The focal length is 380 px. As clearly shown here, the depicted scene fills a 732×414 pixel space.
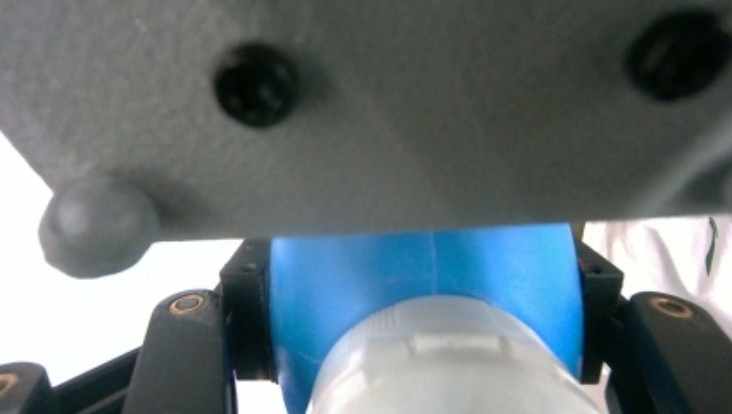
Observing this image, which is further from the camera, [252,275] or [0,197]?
[0,197]

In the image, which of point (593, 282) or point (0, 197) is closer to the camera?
point (593, 282)

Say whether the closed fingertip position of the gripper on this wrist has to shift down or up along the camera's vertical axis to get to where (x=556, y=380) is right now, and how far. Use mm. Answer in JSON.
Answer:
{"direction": "down", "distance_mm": 16}

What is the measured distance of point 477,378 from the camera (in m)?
0.049

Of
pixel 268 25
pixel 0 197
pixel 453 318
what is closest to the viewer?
pixel 268 25

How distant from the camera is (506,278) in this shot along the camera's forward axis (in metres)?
0.067

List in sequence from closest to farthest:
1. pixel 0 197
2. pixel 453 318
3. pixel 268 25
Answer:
pixel 268 25 < pixel 453 318 < pixel 0 197

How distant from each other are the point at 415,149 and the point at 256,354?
0.190 feet

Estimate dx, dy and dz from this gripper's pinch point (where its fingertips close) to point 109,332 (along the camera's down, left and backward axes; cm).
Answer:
(10.0, 23.0, -20.5)

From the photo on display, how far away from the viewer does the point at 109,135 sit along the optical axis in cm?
4.0

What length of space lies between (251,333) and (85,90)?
54 millimetres

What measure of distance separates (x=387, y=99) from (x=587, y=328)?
0.070m

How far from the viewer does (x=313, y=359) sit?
68 millimetres

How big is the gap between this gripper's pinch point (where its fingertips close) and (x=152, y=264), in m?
0.280

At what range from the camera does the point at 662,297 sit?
0.240 ft

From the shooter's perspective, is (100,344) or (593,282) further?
(100,344)

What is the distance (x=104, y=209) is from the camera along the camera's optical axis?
1.60 inches

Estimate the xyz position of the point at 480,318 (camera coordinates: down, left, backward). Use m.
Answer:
(0.018, -0.018, -0.059)

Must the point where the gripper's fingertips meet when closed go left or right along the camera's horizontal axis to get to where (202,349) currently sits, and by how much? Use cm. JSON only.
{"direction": "left", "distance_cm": 3.6}

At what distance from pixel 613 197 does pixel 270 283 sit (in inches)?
2.37

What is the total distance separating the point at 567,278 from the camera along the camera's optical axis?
0.072 meters

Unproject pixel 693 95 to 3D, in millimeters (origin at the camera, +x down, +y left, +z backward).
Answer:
(-11, -33, -37)

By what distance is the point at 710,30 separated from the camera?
0.034 metres

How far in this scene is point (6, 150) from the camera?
0.301 m

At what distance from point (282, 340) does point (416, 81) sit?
0.056 metres

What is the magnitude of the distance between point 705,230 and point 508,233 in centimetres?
38.8

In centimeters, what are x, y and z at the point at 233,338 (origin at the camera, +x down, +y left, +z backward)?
(2.7, 2.7, -7.5)
